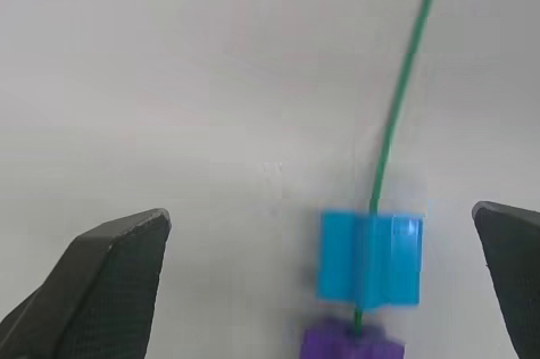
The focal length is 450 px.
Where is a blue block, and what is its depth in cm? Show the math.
Location: (368, 251)
Opposite edges: (321, 258), (420, 264)
Apparent size = √((420 − 321)² + (264 − 258)²) = 99 px
Actual size ≈ 2.9 cm
Distance from the camera = focal length × actual size ÷ apparent size = 450 × 2.9 ÷ 99 = 13.2 cm
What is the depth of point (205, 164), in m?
0.164
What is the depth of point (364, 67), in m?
0.156
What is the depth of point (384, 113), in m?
0.152
